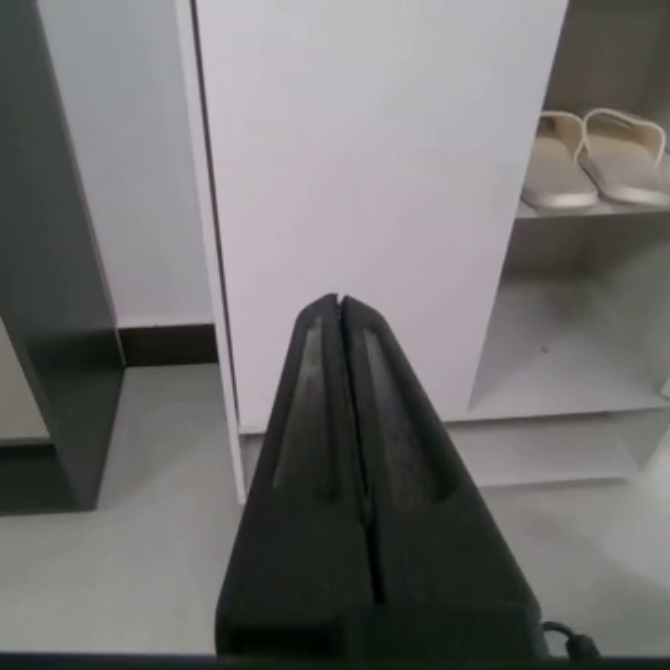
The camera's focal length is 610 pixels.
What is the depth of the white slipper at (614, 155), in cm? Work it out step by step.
Actual size ≈ 7.4 cm
Opposite edges: (581, 152), (661, 160)
Apparent size = √((661 - 581)² + (160 - 152)²) = 80 px
Depth = focal length × actual size / apparent size = 610 × 7.4 / 80 = 56.4 cm
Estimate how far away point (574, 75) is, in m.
0.65
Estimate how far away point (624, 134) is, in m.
0.58
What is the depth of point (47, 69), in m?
0.61
